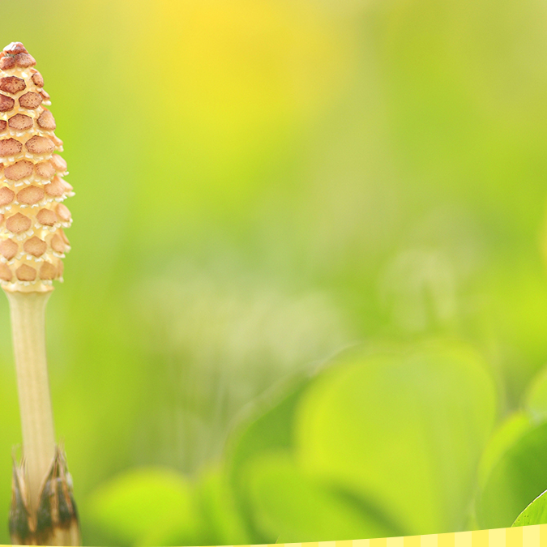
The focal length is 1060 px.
The z-distance from the camera to the horsetail cone head at 21,176 is 0.107 m.
